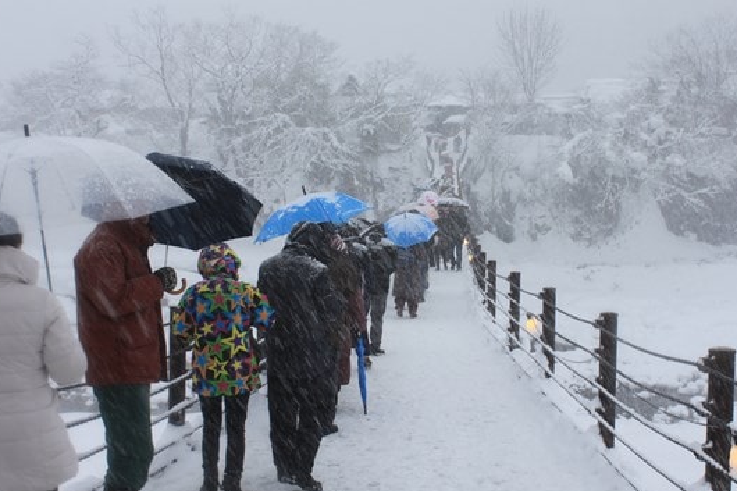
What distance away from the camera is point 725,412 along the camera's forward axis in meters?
3.99

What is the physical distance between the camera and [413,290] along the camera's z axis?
14.5 m

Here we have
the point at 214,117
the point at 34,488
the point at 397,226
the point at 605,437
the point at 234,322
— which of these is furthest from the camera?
the point at 214,117

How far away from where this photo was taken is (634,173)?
43.3m

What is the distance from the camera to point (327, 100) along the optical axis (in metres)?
41.2

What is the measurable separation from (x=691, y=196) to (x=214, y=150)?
99.3 feet

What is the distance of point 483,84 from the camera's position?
52.5 meters

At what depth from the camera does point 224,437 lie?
6165mm

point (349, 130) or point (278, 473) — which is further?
point (349, 130)

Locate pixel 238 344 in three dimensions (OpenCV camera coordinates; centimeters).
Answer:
(-86, 65, 447)

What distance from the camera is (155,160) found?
4.54 metres

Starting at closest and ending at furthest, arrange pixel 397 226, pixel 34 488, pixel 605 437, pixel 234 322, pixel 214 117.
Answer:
pixel 34 488 → pixel 234 322 → pixel 605 437 → pixel 397 226 → pixel 214 117

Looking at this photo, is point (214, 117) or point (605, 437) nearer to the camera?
point (605, 437)

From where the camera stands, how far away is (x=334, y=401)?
5598 mm

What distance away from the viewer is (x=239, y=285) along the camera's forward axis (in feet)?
14.7

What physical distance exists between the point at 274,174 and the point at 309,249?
34650 mm

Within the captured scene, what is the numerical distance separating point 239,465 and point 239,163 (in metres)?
36.3

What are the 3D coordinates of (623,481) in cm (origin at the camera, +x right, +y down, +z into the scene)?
(195, 181, 509)

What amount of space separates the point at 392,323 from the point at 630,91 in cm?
4109

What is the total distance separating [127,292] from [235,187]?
148cm

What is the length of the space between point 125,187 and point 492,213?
138 ft

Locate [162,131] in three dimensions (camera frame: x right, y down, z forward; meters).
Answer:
(-13.82, -7.64, 45.39)

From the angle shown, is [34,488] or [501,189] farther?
[501,189]
